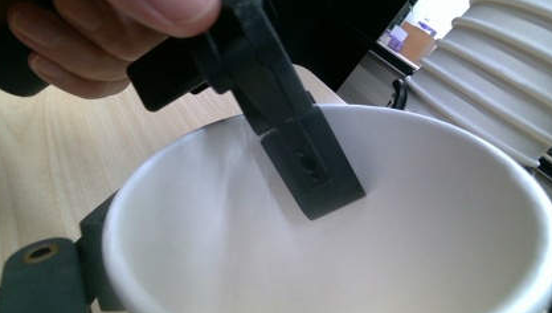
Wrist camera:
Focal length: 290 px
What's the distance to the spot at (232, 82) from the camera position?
~2.9 in.
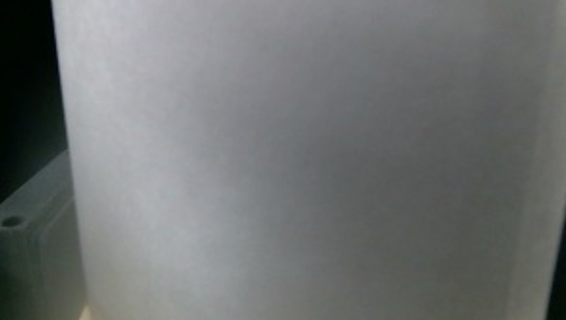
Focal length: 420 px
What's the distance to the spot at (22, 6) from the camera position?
~38.1 in.
